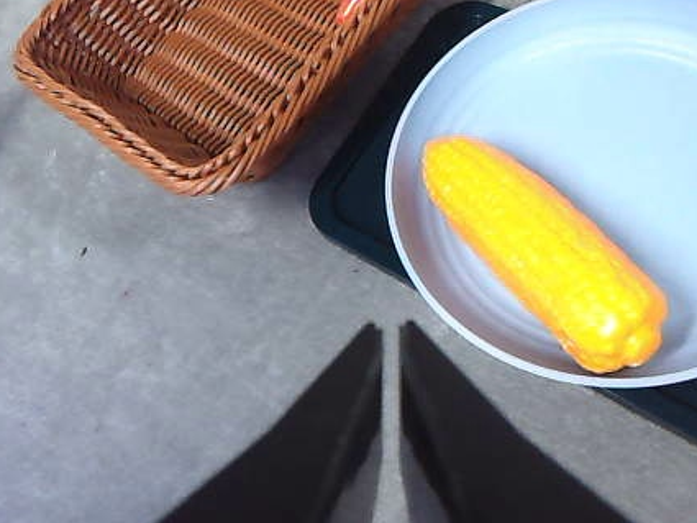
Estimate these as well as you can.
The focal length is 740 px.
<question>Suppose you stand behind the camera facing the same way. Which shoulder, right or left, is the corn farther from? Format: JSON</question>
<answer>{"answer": "left"}</answer>
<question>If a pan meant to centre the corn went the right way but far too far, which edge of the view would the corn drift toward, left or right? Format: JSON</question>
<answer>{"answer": "left"}</answer>
